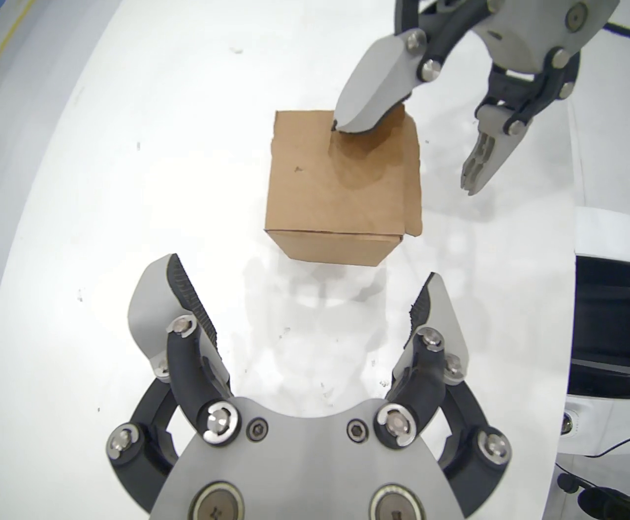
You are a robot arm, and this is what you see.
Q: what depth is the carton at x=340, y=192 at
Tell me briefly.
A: The carton at x=340, y=192 sits 13.3 cm from the camera.
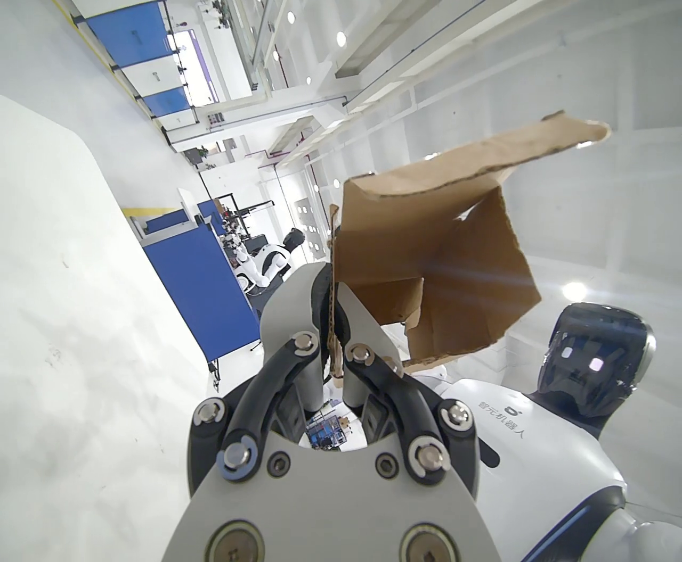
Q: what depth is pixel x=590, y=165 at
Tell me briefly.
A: Pixel x=590, y=165 sits 294.3 cm from the camera.
